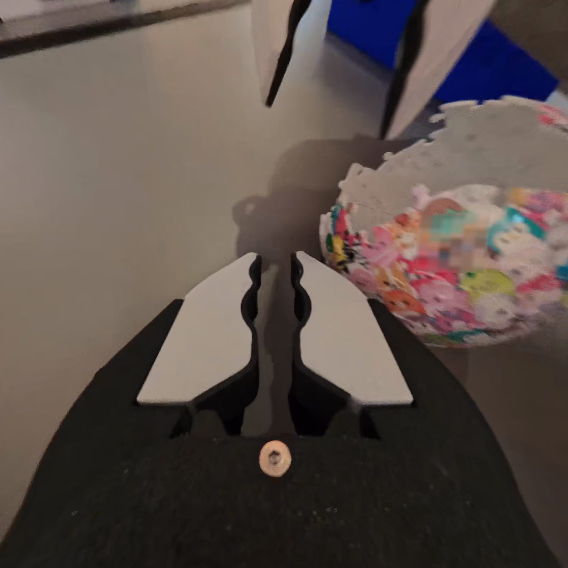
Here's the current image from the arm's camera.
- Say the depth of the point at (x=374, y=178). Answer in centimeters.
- 14.1 cm
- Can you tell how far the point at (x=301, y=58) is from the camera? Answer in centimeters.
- 31.7 cm
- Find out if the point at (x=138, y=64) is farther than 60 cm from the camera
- No
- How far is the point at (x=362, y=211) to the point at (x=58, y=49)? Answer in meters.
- 0.331 m
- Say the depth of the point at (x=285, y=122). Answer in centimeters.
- 26.6 cm
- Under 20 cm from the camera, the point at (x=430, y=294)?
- Yes
